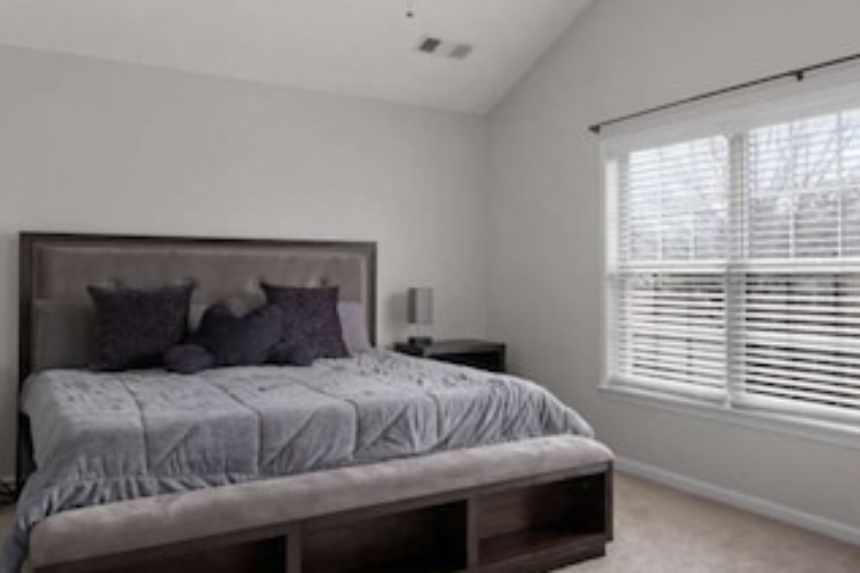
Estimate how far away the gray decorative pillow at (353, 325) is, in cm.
474.2
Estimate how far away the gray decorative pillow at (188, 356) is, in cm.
369.0
